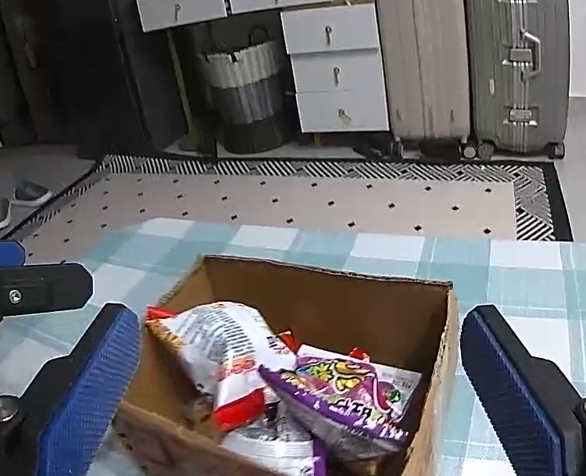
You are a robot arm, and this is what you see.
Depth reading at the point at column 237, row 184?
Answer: 1.75 m
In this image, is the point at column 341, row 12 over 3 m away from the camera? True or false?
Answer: false
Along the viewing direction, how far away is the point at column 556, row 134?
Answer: 1.45 m
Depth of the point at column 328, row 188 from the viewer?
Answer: 1.61 m
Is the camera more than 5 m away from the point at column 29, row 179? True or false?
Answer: false
